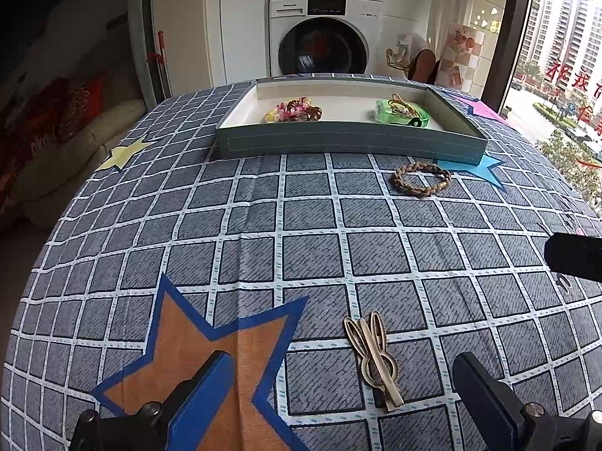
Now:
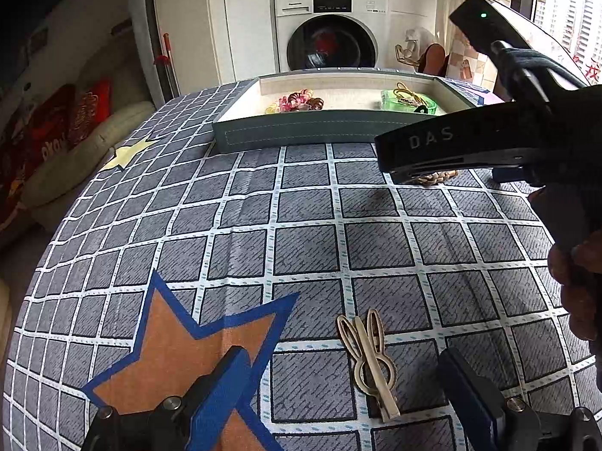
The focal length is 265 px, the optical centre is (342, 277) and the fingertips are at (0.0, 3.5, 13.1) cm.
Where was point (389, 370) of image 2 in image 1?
[391, 365]
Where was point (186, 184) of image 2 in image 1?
[188, 188]
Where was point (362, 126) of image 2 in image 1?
[359, 137]
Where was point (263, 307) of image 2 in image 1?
[275, 310]
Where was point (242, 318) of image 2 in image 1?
[255, 320]
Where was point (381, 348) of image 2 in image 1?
[384, 346]
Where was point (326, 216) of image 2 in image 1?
[329, 225]
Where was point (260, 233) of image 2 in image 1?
[268, 241]
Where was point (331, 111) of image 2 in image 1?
[330, 122]
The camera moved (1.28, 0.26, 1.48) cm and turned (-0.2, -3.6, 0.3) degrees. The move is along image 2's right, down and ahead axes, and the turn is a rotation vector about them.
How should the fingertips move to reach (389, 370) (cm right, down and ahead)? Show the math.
Match in image 1: (391, 365)
Lens distortion: small
Without the rotation = (391, 365) rotated by (0.2, 3.6, -0.3) degrees = (409, 365)
Shift in x = 409 − 389 = 20 px
Pixels from centre = 409 − 342 = 67 px
Depth = (focal length × move right − pixels from centre × move ahead) ÷ shift = (265 × 1.28 − 67 × 1.48) ÷ 20 = (339.2 − 99.16) ÷ 20 = 240.04 ÷ 20 = 12.0 cm
Right of the camera ≈ 2.2 cm
Down from the camera ≈ 4.5 cm
Offset = (right, down, depth) − fingertips = (2.2, 4.5, 12.0) − (0.0, 3.5, 13.1) = (2.2, 1.0, -1.1) cm
Would the fingertips close on that exact spot? maybe
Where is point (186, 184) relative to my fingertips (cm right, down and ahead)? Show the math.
Match in image 1: (188, 188)
Lens distortion: too large to triangulate
Depth ≈ 20.4 cm
Right of the camera ≈ -14.6 cm
Down from the camera ≈ -8.7 cm
Offset = (right, down, depth) − fingertips = (-14.6, -8.7, 20.4) − (0.0, 3.5, 13.1) = (-14.6, -12.2, 7.3) cm
Would the fingertips close on that exact spot? no
